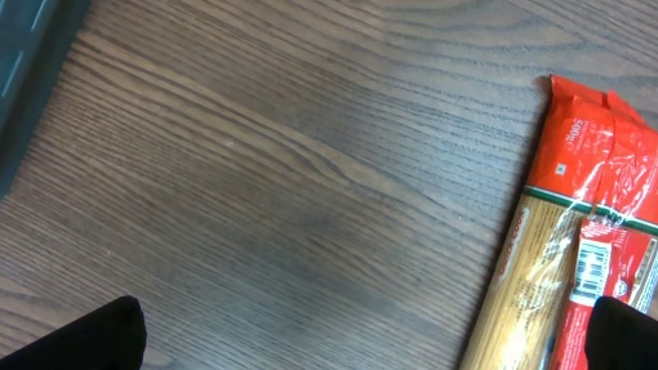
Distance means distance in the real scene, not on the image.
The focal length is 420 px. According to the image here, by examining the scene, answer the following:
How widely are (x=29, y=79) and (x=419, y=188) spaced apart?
226 millimetres

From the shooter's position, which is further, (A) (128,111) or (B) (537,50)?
(A) (128,111)

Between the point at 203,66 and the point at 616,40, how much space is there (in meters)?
0.247

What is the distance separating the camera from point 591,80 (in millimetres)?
236

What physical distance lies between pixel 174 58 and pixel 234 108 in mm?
47

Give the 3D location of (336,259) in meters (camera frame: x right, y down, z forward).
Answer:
(0.005, 0.045, 0.256)

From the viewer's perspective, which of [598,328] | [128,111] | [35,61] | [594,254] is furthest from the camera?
[128,111]

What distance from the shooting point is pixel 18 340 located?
0.912 ft

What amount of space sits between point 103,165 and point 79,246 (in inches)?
2.09

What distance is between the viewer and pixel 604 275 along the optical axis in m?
0.202

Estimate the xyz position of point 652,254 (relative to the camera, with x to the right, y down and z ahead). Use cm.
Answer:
(16.7, 3.6, 20.4)

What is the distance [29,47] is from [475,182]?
0.247m

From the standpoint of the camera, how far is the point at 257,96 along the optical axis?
0.253 m

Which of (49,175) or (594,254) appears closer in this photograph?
(594,254)

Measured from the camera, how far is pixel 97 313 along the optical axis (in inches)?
3.40

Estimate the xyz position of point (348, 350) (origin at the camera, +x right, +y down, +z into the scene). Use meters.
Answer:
(0.013, 0.102, 0.260)

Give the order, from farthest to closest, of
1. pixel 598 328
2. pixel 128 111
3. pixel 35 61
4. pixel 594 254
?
pixel 128 111 > pixel 35 61 > pixel 594 254 > pixel 598 328

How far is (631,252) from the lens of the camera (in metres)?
0.202

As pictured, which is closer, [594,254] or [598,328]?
[598,328]

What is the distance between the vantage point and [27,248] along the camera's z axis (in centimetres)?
27.3

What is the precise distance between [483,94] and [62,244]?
273 mm

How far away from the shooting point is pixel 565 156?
0.212 metres

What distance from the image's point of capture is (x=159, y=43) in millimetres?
256
